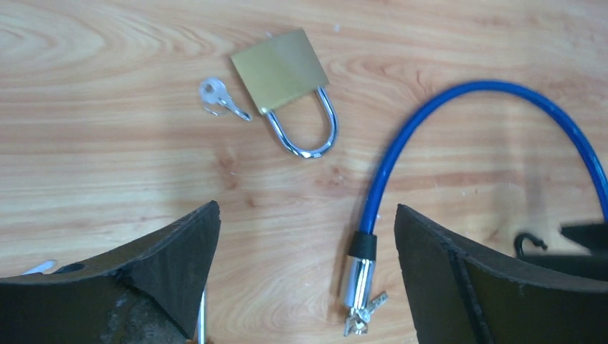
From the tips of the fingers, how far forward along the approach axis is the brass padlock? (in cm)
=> I'd say 13.6 centimeters.
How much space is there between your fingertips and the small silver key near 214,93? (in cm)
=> Approximately 13.8 centimeters.
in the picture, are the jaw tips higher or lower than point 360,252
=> The jaw tips are higher in the picture.
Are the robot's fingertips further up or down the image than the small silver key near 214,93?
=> In the image, the robot's fingertips appear further down.
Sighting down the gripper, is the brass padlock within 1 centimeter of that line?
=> Nope
